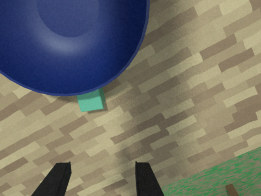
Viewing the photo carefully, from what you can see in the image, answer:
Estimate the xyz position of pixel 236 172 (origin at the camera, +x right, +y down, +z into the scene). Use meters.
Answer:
(0.649, 0.457, 1.360)

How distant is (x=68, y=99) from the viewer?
1.015ft

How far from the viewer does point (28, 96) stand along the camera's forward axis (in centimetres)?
30.7

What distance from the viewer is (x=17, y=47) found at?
251 millimetres

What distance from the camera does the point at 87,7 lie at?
0.256m

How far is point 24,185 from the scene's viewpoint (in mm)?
377

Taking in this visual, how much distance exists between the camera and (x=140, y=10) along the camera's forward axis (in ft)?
0.724

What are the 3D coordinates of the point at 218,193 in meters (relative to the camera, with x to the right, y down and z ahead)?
(0.570, 0.620, 1.434)

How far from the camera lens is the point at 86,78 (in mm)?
255

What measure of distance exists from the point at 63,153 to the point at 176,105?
195 millimetres

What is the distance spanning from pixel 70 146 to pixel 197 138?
19.9cm

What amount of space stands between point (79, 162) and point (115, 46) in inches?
8.14

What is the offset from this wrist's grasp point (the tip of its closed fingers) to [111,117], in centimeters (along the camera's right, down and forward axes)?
(-1.5, -0.6, 21.5)

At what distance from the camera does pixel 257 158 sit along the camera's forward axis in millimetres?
1315

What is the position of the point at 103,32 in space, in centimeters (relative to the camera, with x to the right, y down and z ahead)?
(-3.4, -8.0, 26.5)

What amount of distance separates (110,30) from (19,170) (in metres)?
0.279

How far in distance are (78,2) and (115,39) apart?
60 millimetres

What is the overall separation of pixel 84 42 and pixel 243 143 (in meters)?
0.282

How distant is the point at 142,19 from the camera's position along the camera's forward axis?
0.707 ft
